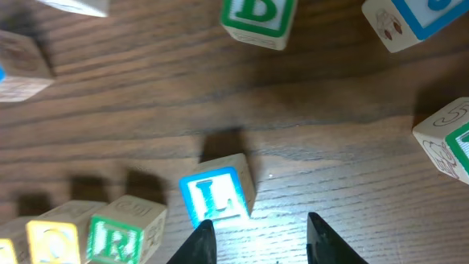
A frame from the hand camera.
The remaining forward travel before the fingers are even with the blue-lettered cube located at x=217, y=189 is 1.4 in.
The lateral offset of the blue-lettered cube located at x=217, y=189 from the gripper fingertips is 0.7 in to the left.
